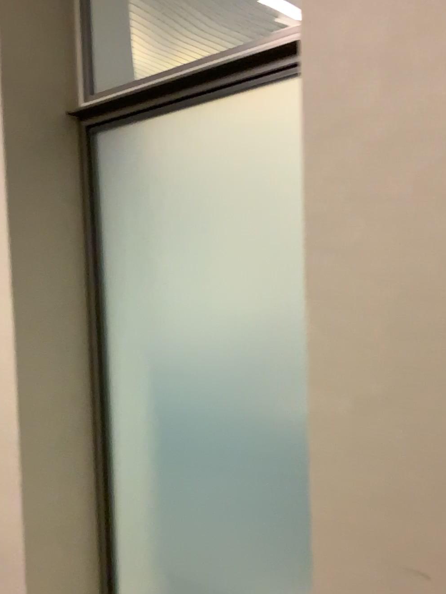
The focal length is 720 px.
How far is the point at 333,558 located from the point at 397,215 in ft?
2.63

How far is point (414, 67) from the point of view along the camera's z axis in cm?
150

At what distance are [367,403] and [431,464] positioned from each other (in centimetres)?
19

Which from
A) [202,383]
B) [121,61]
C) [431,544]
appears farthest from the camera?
[121,61]

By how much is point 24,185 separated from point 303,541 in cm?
155

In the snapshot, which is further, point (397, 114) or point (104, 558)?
point (104, 558)

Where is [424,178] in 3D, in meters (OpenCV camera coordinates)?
(0.41, -0.24, 1.49)

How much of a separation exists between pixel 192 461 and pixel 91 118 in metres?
1.31

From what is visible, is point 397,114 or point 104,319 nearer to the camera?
point 397,114

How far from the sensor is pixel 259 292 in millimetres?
2216

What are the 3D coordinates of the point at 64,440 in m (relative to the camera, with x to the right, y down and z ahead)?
(-0.60, 0.54, 2.68)

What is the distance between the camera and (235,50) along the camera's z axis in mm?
2223

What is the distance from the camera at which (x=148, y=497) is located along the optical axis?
253cm

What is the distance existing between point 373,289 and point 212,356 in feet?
2.91

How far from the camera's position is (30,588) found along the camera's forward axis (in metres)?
2.49

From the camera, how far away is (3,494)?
8.38 ft

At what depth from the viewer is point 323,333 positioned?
1.66m

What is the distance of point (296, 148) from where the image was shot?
209 centimetres

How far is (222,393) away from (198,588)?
2.28 feet

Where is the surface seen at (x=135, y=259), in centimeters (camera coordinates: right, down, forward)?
(-32, -13, 258)

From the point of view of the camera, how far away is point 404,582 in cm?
153

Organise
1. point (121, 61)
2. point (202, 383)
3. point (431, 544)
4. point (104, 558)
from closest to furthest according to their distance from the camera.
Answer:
point (431, 544) → point (202, 383) → point (121, 61) → point (104, 558)
